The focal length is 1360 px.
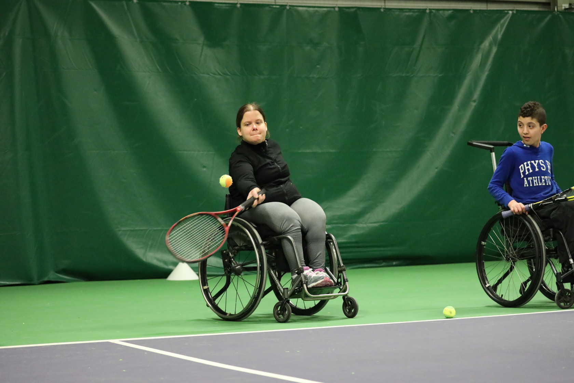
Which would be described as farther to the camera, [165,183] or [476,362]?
[165,183]

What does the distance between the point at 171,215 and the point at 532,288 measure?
4106 mm

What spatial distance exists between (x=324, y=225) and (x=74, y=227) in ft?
12.2

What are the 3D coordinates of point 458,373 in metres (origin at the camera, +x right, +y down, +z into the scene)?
(0.50, 0.53, 3.98)

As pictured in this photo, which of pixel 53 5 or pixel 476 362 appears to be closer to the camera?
pixel 476 362

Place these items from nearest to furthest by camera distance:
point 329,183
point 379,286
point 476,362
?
1. point 476,362
2. point 379,286
3. point 329,183

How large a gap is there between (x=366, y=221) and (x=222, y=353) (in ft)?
19.9

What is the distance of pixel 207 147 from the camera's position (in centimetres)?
1005

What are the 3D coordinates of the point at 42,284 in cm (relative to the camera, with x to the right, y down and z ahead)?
(-171, 65, 948)

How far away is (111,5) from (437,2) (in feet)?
9.93

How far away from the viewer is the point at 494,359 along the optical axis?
14.2ft

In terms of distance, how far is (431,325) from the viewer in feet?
18.6

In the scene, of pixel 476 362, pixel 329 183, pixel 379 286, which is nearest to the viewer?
pixel 476 362

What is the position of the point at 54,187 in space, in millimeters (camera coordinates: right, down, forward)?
(-1624, -25, 9490)

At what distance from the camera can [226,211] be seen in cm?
615

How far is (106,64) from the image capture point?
9663mm

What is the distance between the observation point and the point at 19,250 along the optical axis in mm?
9388

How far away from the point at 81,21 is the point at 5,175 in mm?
1219

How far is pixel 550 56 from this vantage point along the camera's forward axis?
11.3 m

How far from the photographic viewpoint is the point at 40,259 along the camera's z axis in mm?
9458

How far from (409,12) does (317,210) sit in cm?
491

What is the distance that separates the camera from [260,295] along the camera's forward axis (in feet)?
19.6

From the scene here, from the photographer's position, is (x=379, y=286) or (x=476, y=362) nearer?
(x=476, y=362)
